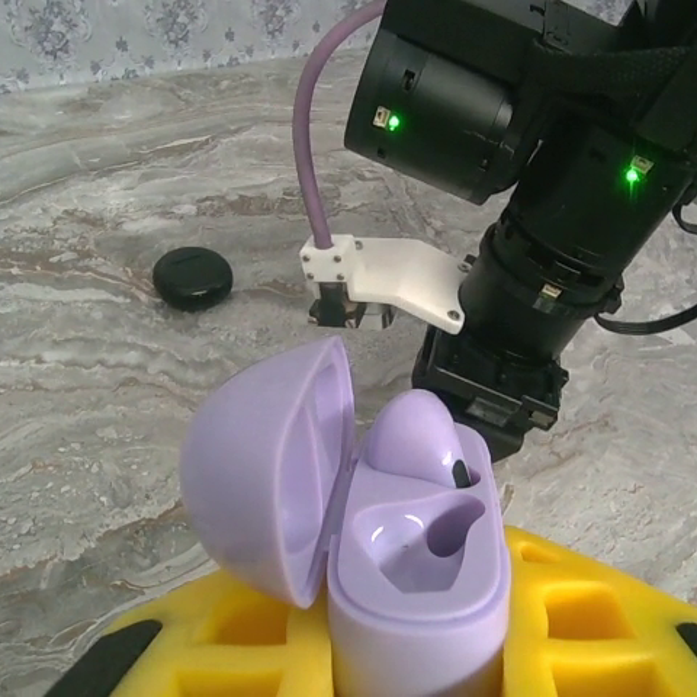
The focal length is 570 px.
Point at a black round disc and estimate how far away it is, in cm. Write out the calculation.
Location: (192, 276)
Edges: (153, 279), (233, 279)
Apparent size = 233 - 153 = 80 px
Real size ≈ 4.8 cm
Distance from the camera = focal length × real size / apparent size = 570 × 4.8 / 80 = 34.2 cm
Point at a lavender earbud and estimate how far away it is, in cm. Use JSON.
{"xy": [411, 442], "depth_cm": 7.7}
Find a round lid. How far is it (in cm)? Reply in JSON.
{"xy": [266, 449], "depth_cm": 5.8}
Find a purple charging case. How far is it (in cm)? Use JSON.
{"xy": [289, 507], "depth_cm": 6.1}
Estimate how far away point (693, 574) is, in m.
0.327
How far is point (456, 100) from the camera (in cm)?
19.1
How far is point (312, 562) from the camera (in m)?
0.065
